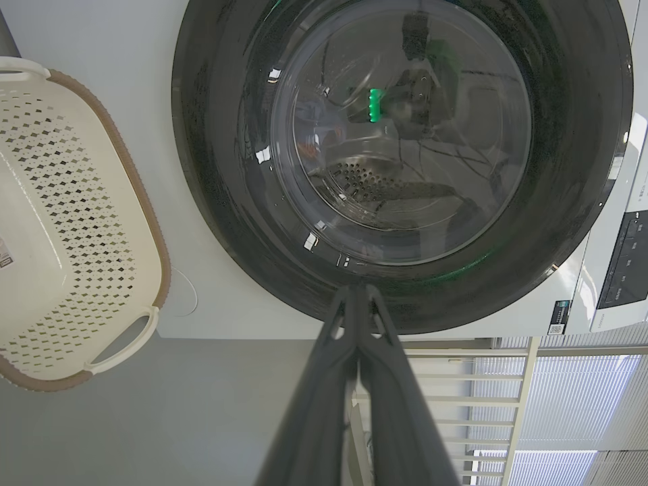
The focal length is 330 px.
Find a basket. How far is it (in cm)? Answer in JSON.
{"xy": [44, 223], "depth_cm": 39.2}
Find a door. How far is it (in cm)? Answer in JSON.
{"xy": [570, 169], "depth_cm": 32.5}
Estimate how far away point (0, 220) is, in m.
0.35
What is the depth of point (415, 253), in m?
0.41
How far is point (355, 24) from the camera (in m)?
0.32
